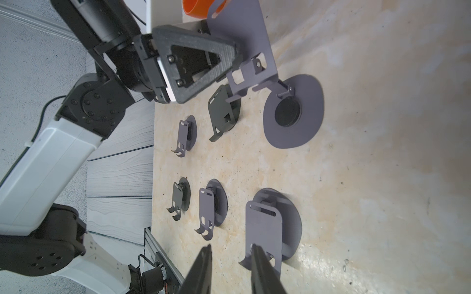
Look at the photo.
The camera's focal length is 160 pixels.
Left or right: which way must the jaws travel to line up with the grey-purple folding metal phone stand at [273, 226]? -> I'd say right.
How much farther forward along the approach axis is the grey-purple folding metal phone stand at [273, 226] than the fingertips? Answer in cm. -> That'd be 8.0 cm.
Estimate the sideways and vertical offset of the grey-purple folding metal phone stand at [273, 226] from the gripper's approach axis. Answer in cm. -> Go 4.9 cm to the right and 7.0 cm down.
